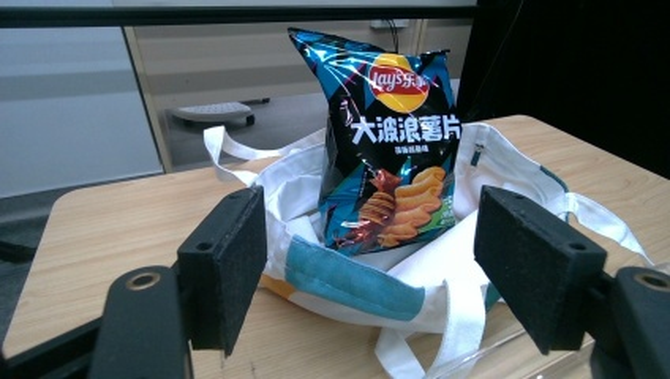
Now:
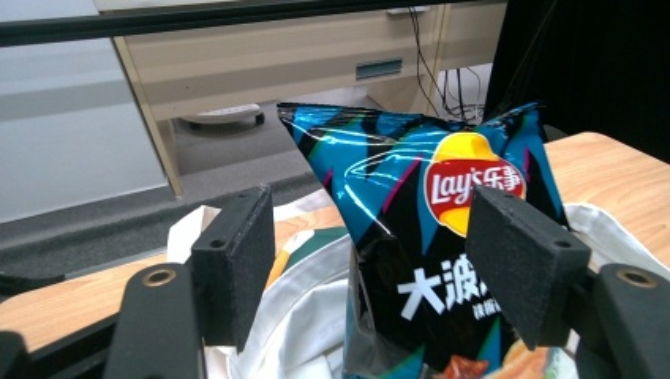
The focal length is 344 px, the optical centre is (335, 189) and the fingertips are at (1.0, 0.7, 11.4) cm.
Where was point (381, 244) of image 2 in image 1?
[343, 98]
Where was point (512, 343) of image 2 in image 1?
[418, 172]
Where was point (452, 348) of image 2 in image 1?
[381, 164]
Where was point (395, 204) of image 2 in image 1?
[351, 82]
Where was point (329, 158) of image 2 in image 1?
[315, 55]
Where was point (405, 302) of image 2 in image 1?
[354, 133]
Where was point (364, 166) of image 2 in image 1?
[334, 61]
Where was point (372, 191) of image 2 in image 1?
[338, 74]
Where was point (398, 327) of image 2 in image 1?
[350, 147]
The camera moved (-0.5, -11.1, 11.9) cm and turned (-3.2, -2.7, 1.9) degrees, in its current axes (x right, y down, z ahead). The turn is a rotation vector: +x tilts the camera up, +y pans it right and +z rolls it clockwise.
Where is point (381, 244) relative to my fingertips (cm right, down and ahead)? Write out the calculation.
Same point in image 1: (343, 98)
Lens distortion: small
Without the rotation = (343, 98) rotated by (3.2, 2.7, -1.9) degrees = (356, 76)
Shift in y = 76 - 244 = -168 px
Pixels from centre = 76 - 189 = -113 px
Depth = (focal length * move down - pixels from centre * move ahead) / shift = (344 * (-11.1) - (-113) * 11.9) / (-168) = (-3818.4 - (-1344.7)) / (-168) = -2473.7 / (-168) = 14.7 cm
Right of the camera = (x - centre x) * depth / focal length = (381 - 335) * 14.7 / 344 = 2.0 cm
Down from the camera = (y - centre y) * depth / focal length = (244 - 189) * 14.7 / 344 = 2.4 cm
Offset = (right, down, depth) - fingertips = (2.0, 2.4, 14.7) - (1.0, 0.7, 11.4) = (1.0, 1.7, 3.3) cm
Between the fingers? no
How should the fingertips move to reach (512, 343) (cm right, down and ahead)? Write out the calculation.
Same point in image 1: (418, 172)
Lens distortion: small
Without the rotation = (418, 172) rotated by (3.2, 2.7, -1.9) degrees = (435, 149)
Shift in y = 149 - 343 = -194 px
Pixels from centre = 149 - 189 = -40 px
Depth = (focal length * move down - pixels from centre * move ahead) / shift = (344 * (-11.1) - (-40) * 11.9) / (-194) = (-3818.4 - (-476)) / (-194) = -3342.4 / (-194) = 17.2 cm
Right of the camera ≈ 9.0 cm
Down from the camera ≈ 7.8 cm
Offset = (right, down, depth) - fingertips = (9.0, 7.8, 17.2) - (1.0, 0.7, 11.4) = (8.0, 7.1, 5.8) cm
Between the fingers? no
